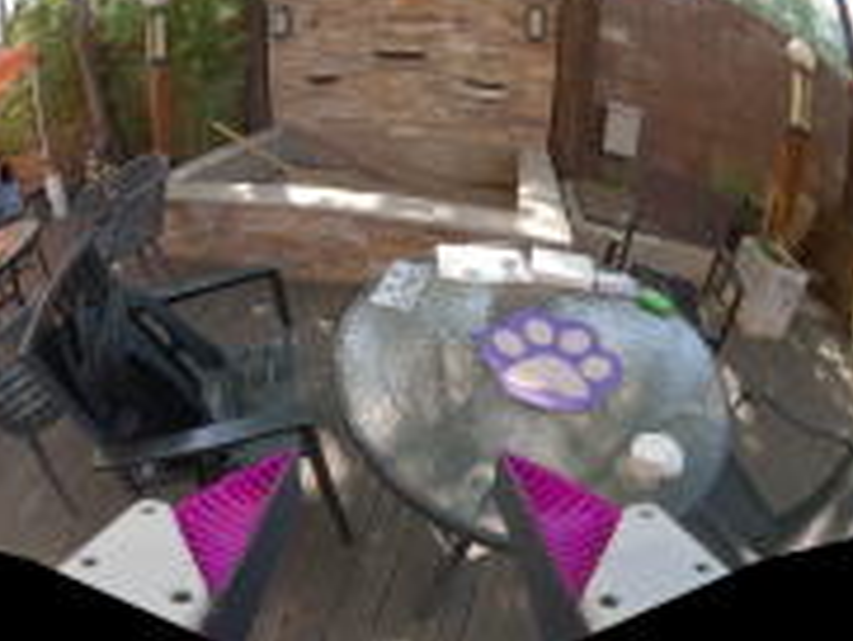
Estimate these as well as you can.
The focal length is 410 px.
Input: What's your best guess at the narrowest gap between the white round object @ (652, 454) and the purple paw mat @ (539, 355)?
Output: 4 in
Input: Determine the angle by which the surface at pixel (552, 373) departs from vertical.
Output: 89°
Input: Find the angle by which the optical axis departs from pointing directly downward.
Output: 54°
